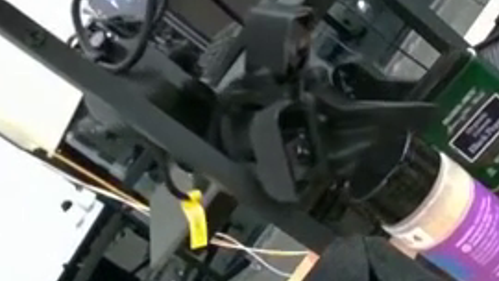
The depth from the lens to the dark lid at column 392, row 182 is 352 millimeters.
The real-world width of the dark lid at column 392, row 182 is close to 55 millimeters.
